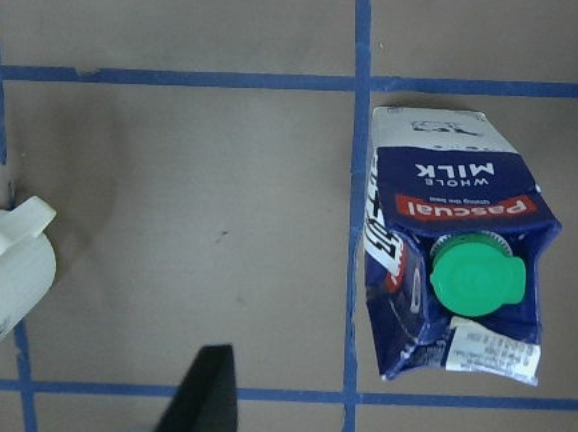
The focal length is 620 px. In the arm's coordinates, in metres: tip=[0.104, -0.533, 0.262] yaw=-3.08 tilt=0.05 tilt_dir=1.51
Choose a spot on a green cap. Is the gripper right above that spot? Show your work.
Green cap: pixel (477, 280)
Where the gripper would land: (406, 248)
Error right in the image ~ 0.026 m
Error up in the image ~ -0.012 m
Image right, in the arm's axes = (cos(yaw), sin(yaw)) = (cos(-3.08), sin(-3.08)) = (-0.998, -0.062)
Image up, in the arm's axes = (-sin(yaw), cos(yaw)) = (0.062, -0.998)
Move = error right * image right + error up * image up = 0.026 * (-0.998, -0.062) + (-0.012) * (0.062, -0.998) = (-0.027, 0.010) m
Goal = tip + move = (0.104, -0.533) + (-0.027, 0.010) = (0.077, -0.523) m
Length of the move = sqrt((-0.027)**2 + 0.010**2) = 0.029 m
Lined up (within 0.02 m)? 0.029 >= 0.02, so no
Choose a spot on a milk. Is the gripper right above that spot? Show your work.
Milk: pixel (458, 251)
Where the gripper would land: (406, 248)
Error right in the image ~ 0.020 m
Error up in the image ~ 0.000 m
Image right, in the arm's axes = (cos(yaw), sin(yaw)) = (cos(-3.08), sin(-3.08)) = (-0.998, -0.062)
Image up, in the arm's axes = (-sin(yaw), cos(yaw)) = (0.062, -0.998)
Move = error right * image right + error up * image up = 0.020 * (-0.998, -0.062) + 0.000 * (0.062, -0.998) = (-0.020, -0.001) m
Goal = tip + move = (0.104, -0.533) + (-0.020, -0.001) = (0.084, -0.534) m
Length of the move = sqrt((-0.020)**2 + (-0.001)**2) = 0.02002 m
Lined up (within 0.02 m)? 0.02002 >= 0.02, so no
